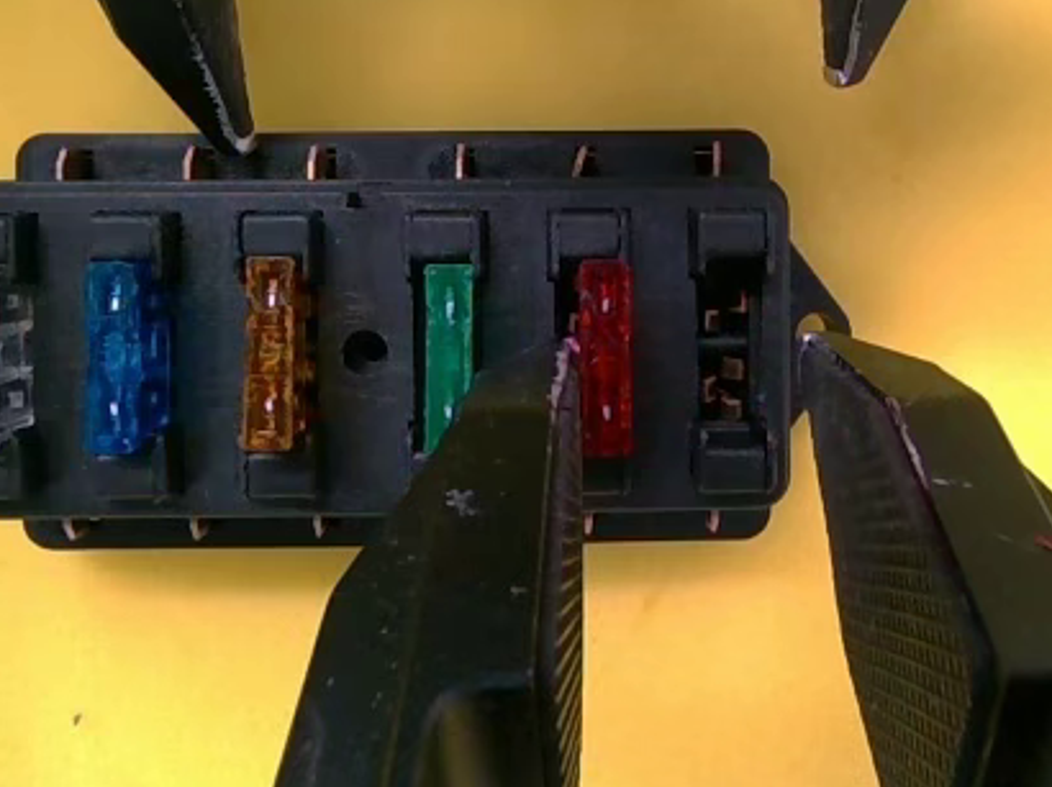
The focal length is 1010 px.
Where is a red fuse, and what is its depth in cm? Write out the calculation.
Pixel: (606, 278)
Endpoints: (602, 259), (608, 457)
Size in pixels = √((608 - 602)² + (457 - 259)²) = 198 px
Real size ≈ 2.2 cm
Depth = focal length × real size / size in pixels = 1010 × 2.2 / 198 = 11.2 cm
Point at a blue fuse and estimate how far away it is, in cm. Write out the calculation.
Pixel: (127, 308)
Endpoints: (128, 262), (128, 455)
Size in pixels = 455 - 262 = 193 px
Real size ≈ 2.1 cm
Depth = focal length × real size / size in pixels = 1010 × 2.1 / 193 = 11.0 cm
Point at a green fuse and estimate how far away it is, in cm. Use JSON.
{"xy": [445, 283], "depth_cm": 11.2}
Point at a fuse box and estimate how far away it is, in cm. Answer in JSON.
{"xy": [201, 347], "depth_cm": 11.5}
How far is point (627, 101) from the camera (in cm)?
14.2
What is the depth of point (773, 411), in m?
0.115
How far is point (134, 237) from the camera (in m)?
0.113
